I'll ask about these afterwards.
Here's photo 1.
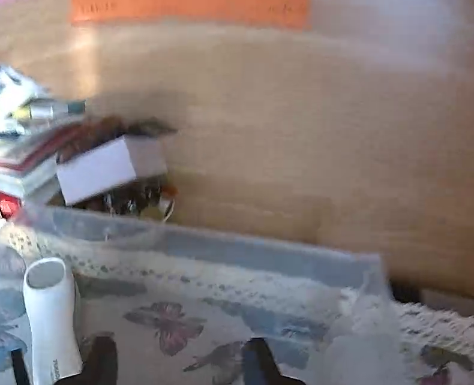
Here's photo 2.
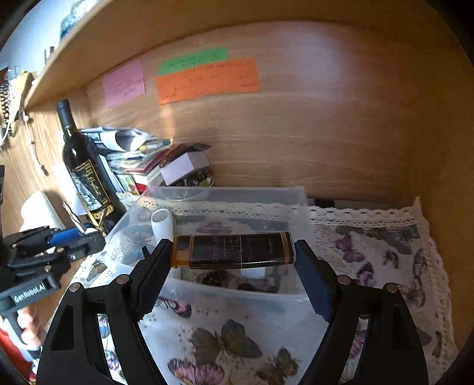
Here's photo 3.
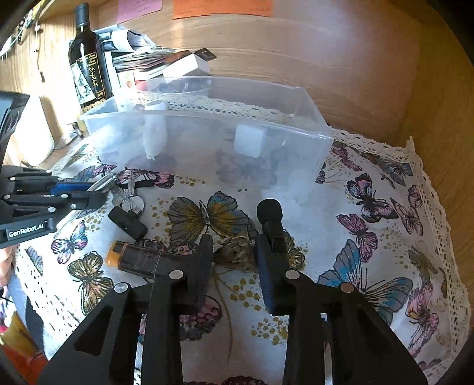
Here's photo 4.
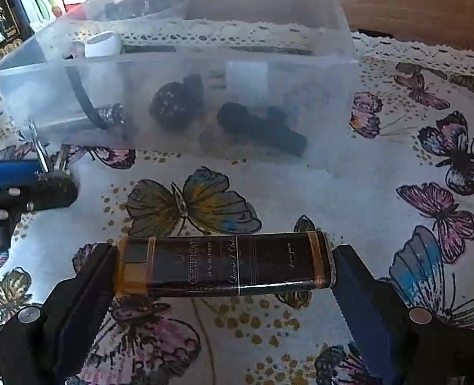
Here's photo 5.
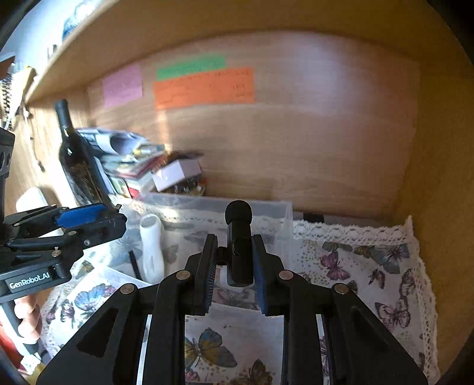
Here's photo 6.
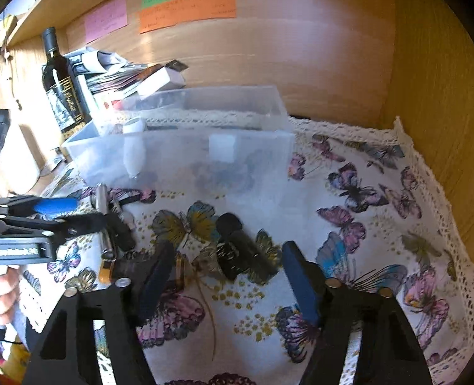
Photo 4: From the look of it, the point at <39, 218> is 0.179 metres from the camera.
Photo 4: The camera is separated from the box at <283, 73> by 0.142 metres.
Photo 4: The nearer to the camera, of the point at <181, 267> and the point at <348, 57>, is the point at <181, 267>.
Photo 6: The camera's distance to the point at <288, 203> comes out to 0.184 metres.
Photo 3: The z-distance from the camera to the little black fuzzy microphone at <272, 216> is 0.130 metres.
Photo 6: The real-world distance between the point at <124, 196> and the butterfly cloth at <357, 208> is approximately 0.257 metres.
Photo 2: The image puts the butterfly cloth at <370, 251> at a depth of 0.208 metres.
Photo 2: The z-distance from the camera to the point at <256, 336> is 0.154 metres.
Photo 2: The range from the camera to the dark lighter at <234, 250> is 0.108 metres.
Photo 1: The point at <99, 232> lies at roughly 0.257 metres from the camera.
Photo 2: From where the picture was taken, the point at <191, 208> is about 0.318 metres away.
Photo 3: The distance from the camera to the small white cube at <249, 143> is 0.136 metres.
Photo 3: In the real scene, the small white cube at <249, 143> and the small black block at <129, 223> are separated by 0.121 metres, point to point.
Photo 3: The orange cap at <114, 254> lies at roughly 0.111 metres from the camera.
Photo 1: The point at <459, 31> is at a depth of 0.229 metres.
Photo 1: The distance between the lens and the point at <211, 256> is 0.263 metres.
